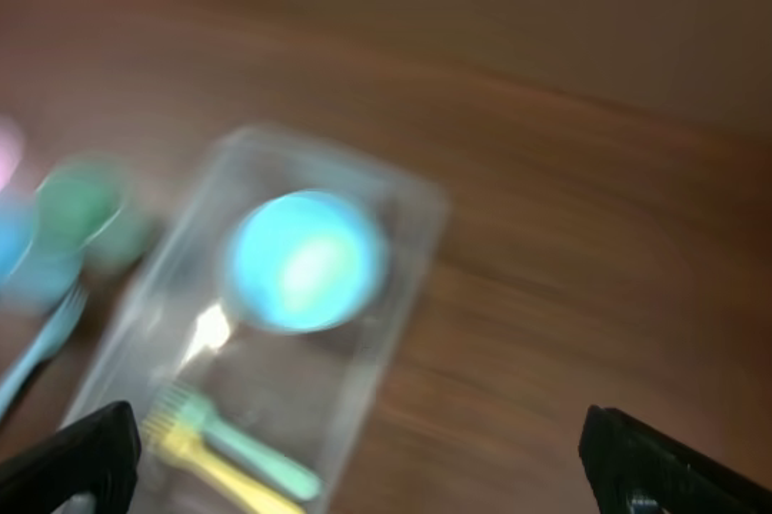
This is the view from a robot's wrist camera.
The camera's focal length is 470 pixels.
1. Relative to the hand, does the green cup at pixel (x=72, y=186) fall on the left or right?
Left.
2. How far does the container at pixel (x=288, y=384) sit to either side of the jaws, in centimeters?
Left by 7.6 centimeters.
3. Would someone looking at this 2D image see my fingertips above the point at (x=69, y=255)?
No.
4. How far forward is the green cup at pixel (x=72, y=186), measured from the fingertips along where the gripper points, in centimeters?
About 32.3 centimeters.
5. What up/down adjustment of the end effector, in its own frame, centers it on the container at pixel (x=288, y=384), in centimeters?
Down by 20.5 centimeters.
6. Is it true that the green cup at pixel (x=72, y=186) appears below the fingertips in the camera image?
No.
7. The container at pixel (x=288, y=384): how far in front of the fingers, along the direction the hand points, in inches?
About 10.1 inches.
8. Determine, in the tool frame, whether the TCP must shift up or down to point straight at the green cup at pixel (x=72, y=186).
Down.
